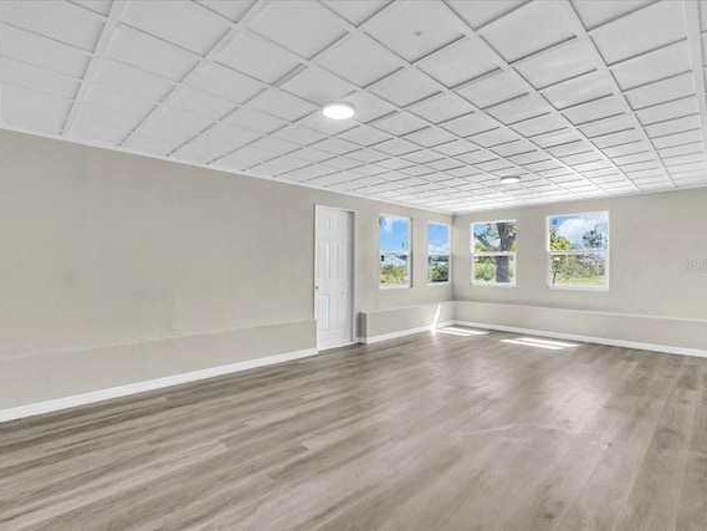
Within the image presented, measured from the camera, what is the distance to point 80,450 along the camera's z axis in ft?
8.73

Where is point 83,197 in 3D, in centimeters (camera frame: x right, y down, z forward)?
(-267, -68, 364)

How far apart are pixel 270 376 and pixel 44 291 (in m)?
2.43

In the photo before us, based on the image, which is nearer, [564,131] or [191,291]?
[564,131]

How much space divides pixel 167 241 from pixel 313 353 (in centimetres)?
260

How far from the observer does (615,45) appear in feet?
6.71

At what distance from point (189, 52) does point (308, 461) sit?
2.66 metres

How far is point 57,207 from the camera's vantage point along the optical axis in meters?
3.49

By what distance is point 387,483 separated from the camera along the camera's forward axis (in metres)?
2.27

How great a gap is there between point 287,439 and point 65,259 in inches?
108

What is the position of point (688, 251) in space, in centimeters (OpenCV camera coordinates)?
(511, -21, 568)

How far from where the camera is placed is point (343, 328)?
6.33 metres

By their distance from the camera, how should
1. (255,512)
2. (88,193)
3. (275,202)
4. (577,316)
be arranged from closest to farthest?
(255,512) < (88,193) < (275,202) < (577,316)

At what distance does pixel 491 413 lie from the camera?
11.0 feet

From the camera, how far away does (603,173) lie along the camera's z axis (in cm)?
479

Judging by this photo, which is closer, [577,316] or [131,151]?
[131,151]

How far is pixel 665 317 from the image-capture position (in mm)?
5848

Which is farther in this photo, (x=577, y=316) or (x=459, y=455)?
(x=577, y=316)

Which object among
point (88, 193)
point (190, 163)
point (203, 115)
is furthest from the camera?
point (190, 163)

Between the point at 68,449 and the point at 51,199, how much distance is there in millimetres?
2248

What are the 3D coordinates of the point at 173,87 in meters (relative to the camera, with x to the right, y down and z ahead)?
(-1.23, -1.21, 2.52)

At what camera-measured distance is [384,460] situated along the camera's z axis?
254 centimetres

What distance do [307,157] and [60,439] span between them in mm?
3339
